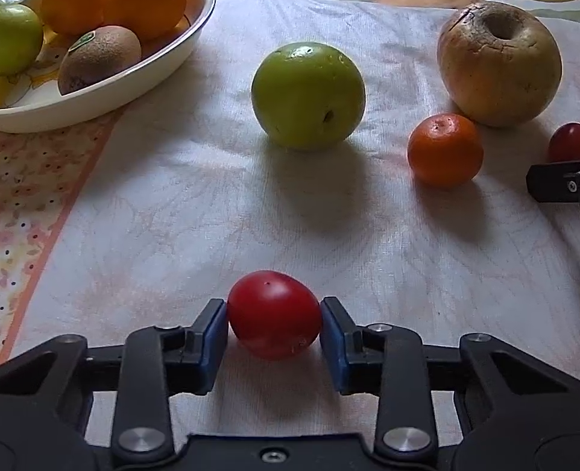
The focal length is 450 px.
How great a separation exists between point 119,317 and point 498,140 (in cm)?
21.2

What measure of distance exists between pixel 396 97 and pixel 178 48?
0.421 ft

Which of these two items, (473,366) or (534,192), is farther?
(534,192)

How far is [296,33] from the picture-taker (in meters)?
0.29

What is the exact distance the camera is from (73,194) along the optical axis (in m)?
0.21

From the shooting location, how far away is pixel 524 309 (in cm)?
17.0

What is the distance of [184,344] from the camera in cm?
11.2

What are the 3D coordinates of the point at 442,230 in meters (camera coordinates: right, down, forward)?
(0.068, -0.002, 0.194)

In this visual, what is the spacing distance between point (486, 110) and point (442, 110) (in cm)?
3.3

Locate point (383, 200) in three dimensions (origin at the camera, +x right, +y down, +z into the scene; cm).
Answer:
(4.3, -1.6, 20.4)

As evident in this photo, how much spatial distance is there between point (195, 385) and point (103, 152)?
0.16 metres

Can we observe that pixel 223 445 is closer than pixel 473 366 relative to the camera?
Yes

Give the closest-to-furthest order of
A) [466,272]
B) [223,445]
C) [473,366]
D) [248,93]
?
1. [223,445]
2. [473,366]
3. [466,272]
4. [248,93]

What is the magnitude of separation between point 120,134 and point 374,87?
150 millimetres

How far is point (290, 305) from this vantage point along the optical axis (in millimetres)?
140

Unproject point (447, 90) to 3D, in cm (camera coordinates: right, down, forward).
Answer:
(9.8, -8.8, 25.5)

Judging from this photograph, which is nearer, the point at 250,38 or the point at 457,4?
the point at 250,38

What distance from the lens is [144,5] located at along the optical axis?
0.819 feet

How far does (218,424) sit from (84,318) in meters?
0.07

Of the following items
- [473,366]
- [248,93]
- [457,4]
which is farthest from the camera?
[457,4]

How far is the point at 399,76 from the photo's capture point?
26.0cm

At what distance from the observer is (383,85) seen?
25.6cm

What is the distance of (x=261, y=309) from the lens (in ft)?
0.46
